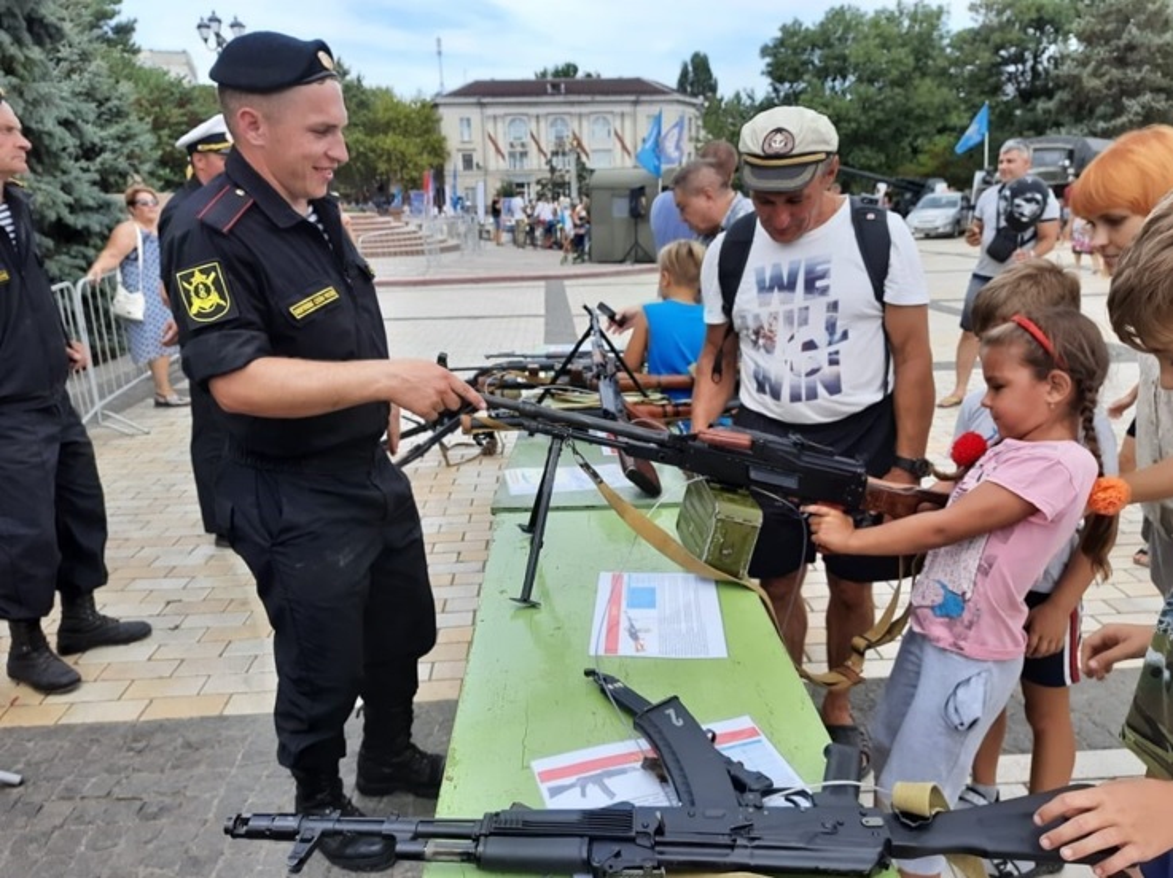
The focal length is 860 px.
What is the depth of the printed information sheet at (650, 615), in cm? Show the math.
Edge pixels: (593, 615), (721, 615)
Real size: about 33.8 cm
Apparent size = 721 - 593 = 128 px
Depth = focal length * real size / apparent size = 860 * 33.8 / 128 = 227.1 cm
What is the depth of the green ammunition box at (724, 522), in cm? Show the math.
Edge pixels: (677, 515), (757, 541)
Real size: about 22.0 cm
Apparent size = sqrt((757 - 677)^2 + (541 - 515)^2) = 84 px
Depth = focal length * real size / apparent size = 860 * 22.0 / 84 = 225.2 cm
